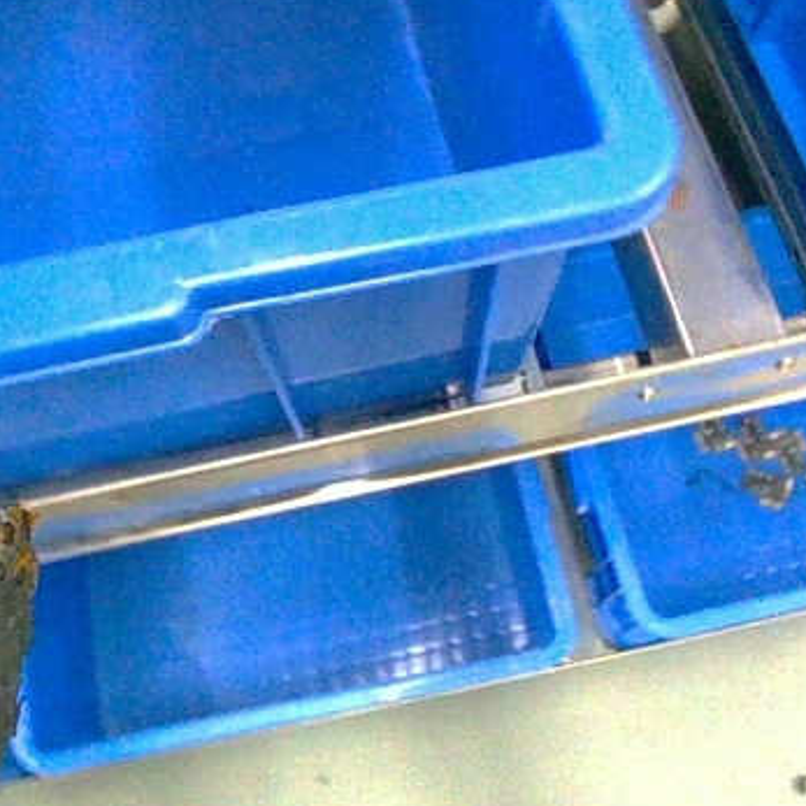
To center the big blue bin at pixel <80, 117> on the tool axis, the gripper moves 13.8 cm left and 6.2 cm down.
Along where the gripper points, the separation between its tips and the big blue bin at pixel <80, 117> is 35.6 cm.
